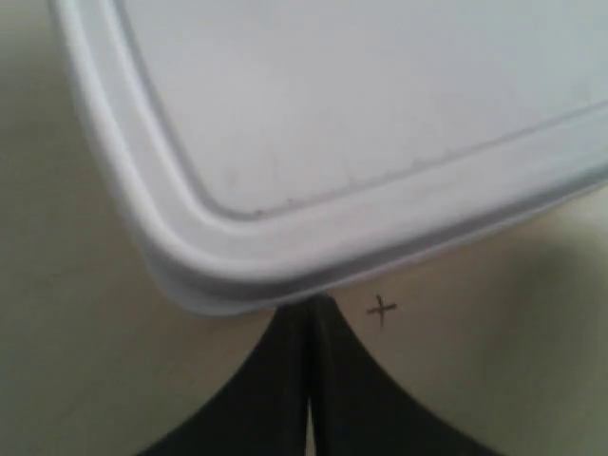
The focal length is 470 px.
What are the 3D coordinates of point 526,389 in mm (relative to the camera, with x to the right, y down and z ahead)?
(68, 55, 142)

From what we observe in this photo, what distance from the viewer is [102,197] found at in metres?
0.155

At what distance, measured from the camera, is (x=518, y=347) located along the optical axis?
0.147m

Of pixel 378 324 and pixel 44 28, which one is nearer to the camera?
pixel 378 324

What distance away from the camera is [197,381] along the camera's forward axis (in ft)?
0.448

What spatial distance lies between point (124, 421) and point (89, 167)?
0.081 meters

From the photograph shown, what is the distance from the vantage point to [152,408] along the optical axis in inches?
5.24

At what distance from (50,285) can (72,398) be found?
0.034 metres

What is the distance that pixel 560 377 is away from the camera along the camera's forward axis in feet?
0.473

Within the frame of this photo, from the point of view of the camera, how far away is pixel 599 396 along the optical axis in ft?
0.469

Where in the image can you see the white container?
(361, 124)

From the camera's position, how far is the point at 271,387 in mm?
76

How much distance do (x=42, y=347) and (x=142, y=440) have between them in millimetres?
40

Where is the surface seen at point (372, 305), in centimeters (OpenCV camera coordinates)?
(2.2, 3.1, 14.8)

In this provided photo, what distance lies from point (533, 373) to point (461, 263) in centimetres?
3.8

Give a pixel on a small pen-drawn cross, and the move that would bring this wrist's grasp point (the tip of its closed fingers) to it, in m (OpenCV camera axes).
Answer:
[382, 308], offset (0.024, 0.000, 0.029)

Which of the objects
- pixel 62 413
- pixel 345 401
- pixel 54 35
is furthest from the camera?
pixel 54 35

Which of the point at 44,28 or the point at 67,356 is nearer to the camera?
the point at 67,356

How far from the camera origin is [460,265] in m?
0.155
